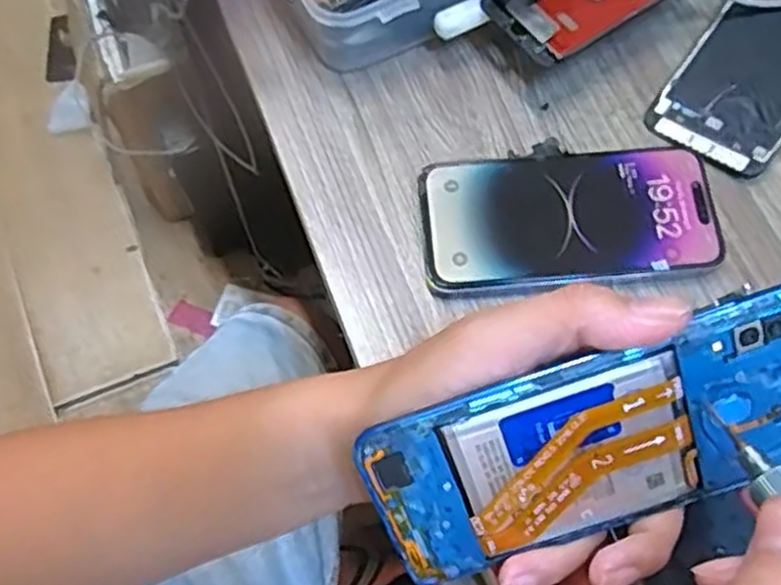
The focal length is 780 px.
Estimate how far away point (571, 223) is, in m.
0.418
